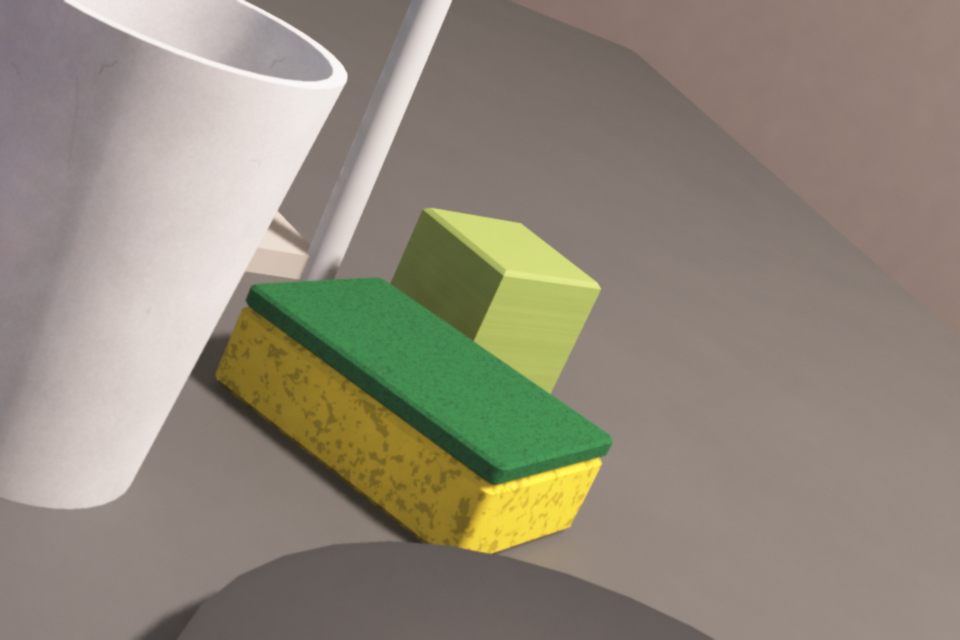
From the viewpoint of this photo, the cube @ (x=498, y=289) is 470 mm away.
From where the picture was taken, the sponge @ (x=411, y=412) is about 386 mm away.
The camera is separated from the point at (x=179, y=143) by 295 mm.
From where the picture was taken, the point at (x=393, y=114) is about 499 mm away.
In this photo, of the point at (x=94, y=2) and the point at (x=702, y=467), the one closer to the camera is the point at (x=94, y=2).
The vector from the sponge @ (x=411, y=412) to the cube @ (x=498, y=289) has a length of 93 mm.
In terms of distance to the camera, between the point at (x=240, y=300) and the point at (x=210, y=18) the larger belongs to the point at (x=240, y=300).
